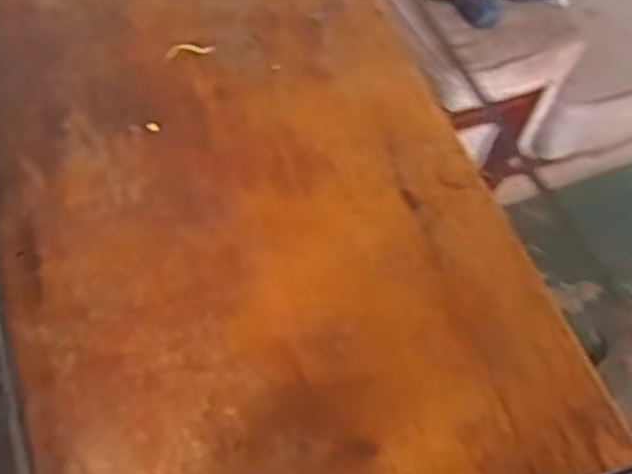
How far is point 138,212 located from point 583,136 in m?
1.09

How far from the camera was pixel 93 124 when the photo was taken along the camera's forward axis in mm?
931

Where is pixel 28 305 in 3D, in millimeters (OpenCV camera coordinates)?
(-323, 78, 798)

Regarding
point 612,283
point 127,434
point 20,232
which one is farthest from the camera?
point 612,283

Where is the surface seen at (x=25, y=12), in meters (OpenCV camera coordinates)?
(-0.415, -0.325, 1.009)

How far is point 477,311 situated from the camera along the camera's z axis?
84.1cm

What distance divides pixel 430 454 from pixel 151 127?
0.50m

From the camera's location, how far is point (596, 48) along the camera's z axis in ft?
4.89

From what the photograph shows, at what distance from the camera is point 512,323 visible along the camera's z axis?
841 millimetres

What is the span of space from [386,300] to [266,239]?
14.7 cm

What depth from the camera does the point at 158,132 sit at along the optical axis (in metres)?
0.93

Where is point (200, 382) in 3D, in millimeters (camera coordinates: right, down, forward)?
(-124, 153, 784)

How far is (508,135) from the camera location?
1.56 metres

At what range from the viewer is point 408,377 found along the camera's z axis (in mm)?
805

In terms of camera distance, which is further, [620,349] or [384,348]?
[384,348]

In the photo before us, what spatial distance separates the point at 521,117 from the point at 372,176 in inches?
27.36

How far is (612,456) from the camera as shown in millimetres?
793

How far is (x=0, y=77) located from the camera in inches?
36.99

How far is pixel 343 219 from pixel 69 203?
1.073 feet

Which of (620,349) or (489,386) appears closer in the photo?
(620,349)

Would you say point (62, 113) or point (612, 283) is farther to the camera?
point (612, 283)

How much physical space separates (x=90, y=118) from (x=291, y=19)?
31.1cm

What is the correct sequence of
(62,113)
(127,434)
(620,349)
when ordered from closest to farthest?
(620,349) → (127,434) → (62,113)
